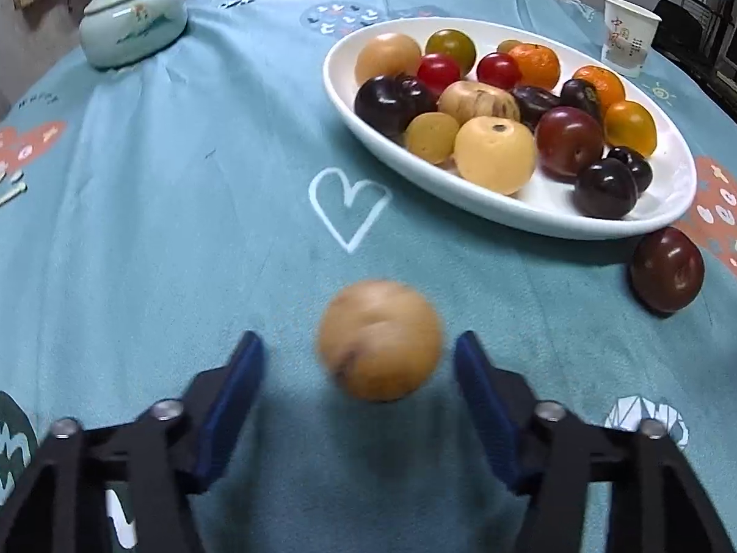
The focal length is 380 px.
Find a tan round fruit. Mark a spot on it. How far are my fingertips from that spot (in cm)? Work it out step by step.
Where the fingertips would meet: at (356, 337), depth ≈ 13.1 cm
Tan round fruit: at (379, 339), depth ≈ 10.3 cm
Ahead = object depth − fingertip depth = 10.3 − 13.1 = -2.8 cm
Right of the fingertips ≈ 0.6 cm
Down from the fingertips ≈ -0.7 cm
Straight-line distance = √(ahead² + right² + down²) = √((-2.8)² + 0.6² + (-0.7)²) = 2.9 cm
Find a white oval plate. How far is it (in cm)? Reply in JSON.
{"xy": [342, 63], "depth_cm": 22.4}
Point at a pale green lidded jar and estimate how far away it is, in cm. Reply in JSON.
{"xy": [132, 19], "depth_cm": 29.2}
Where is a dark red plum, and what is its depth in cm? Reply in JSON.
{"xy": [667, 269], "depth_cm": 12.2}
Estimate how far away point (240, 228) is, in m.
0.172
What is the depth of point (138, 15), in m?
0.293
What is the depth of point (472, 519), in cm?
9.3
